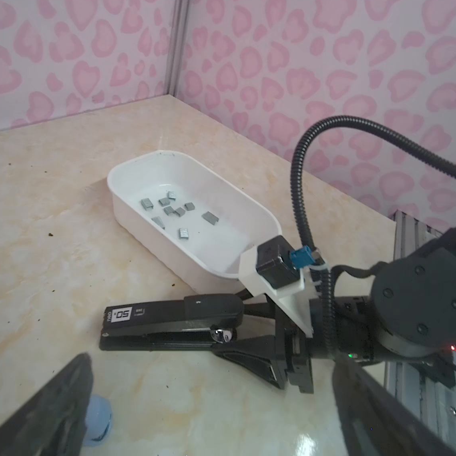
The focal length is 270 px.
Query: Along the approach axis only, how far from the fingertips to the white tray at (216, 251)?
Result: Roughly 28.7 centimetres ahead of the tips.
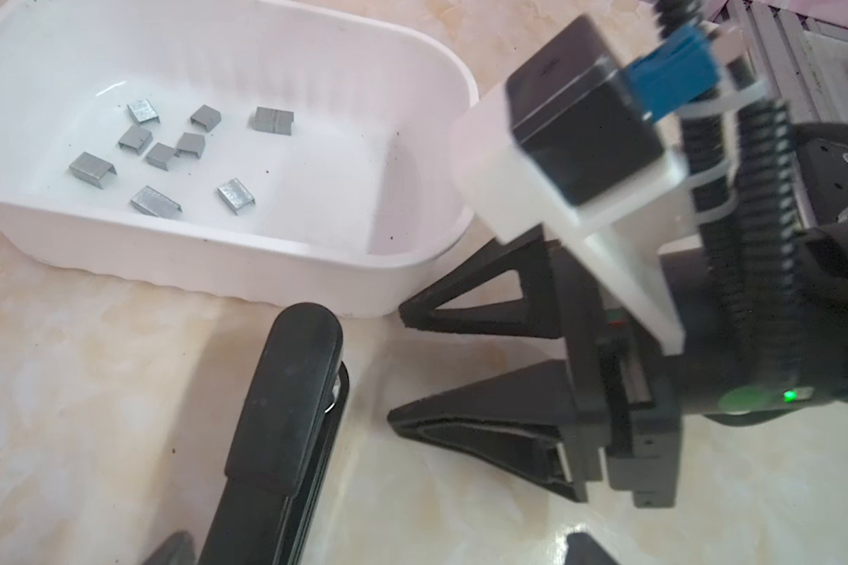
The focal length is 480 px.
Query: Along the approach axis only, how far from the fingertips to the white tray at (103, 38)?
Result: Roughly 25.5 centimetres ahead of the tips.
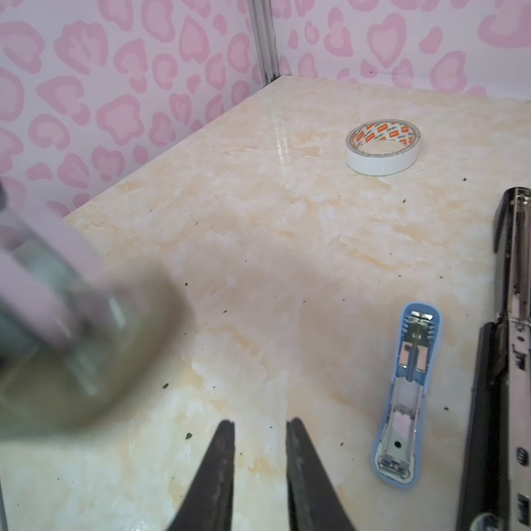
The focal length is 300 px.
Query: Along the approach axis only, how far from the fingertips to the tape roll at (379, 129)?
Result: Roughly 39.1 centimetres ahead of the tips.
